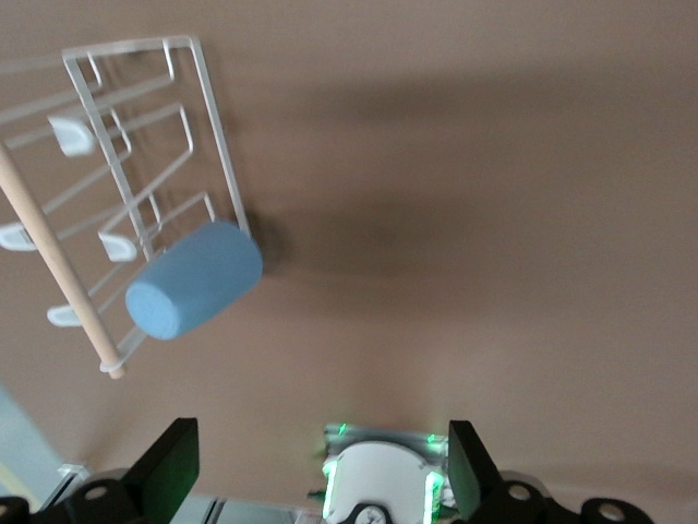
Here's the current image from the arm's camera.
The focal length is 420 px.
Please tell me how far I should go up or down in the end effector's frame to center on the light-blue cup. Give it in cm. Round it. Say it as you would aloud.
Four centimetres up.
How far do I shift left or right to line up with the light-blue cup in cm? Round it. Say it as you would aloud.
Eleven centimetres left.
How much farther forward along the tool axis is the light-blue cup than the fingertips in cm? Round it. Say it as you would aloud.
Twenty-one centimetres.
